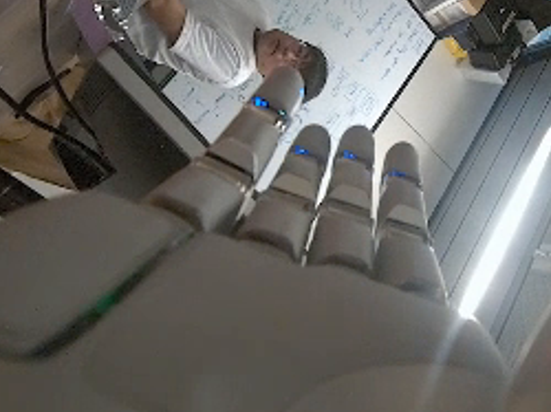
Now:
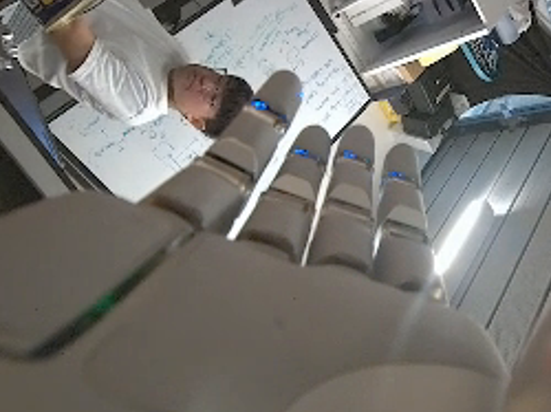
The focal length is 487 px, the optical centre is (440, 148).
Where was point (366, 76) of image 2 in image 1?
[430, 14]
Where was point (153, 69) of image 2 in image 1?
[239, 32]
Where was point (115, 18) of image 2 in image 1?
out of view
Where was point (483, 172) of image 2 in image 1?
out of view
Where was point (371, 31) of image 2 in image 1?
out of view
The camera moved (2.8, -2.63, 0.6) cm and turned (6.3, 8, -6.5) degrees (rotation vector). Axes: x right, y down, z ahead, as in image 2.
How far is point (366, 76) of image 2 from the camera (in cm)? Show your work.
In image 1: (430, 14)
Lens distortion: small, but non-square pixels can throw off triangulation
Depth ≈ 202.9 cm
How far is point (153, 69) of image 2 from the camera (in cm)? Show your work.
In image 1: (239, 32)
Lens distortion: small, but non-square pixels can throw off triangulation
Depth ≈ 124.5 cm
